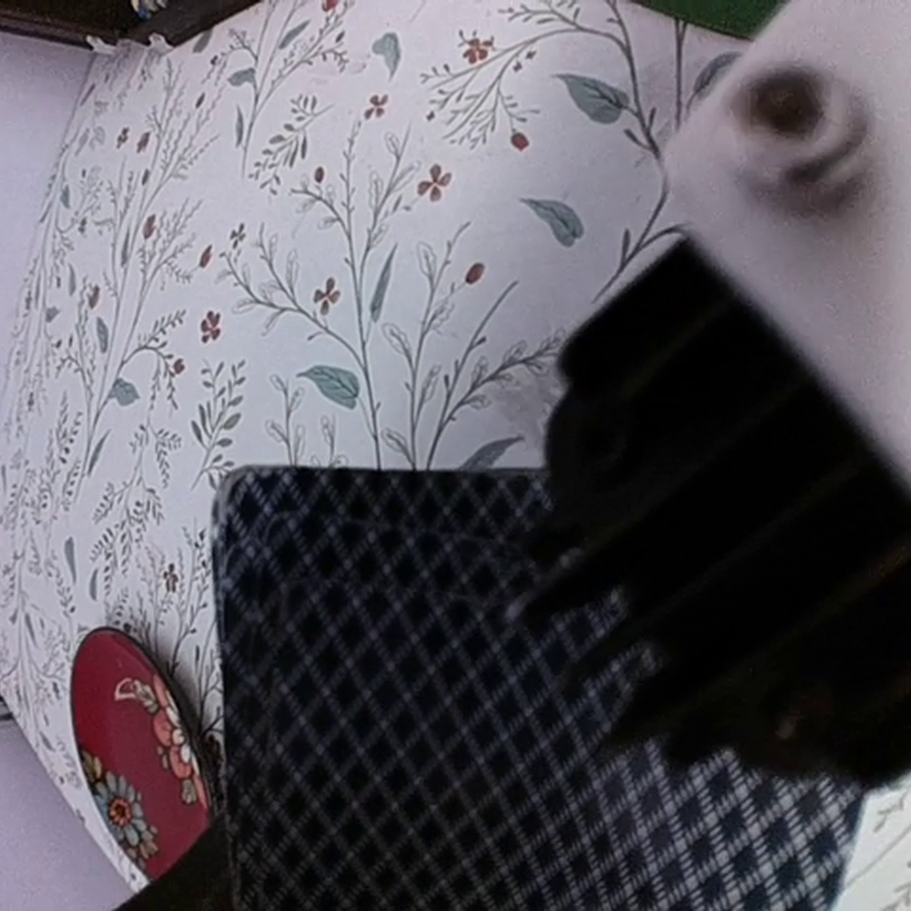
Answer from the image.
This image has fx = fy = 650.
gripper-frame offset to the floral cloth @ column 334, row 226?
0.053 m left, 0.061 m up and 0.201 m forward

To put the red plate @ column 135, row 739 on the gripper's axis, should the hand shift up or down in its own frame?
Down

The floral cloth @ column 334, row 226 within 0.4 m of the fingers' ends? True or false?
True

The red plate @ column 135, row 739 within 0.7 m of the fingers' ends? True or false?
True

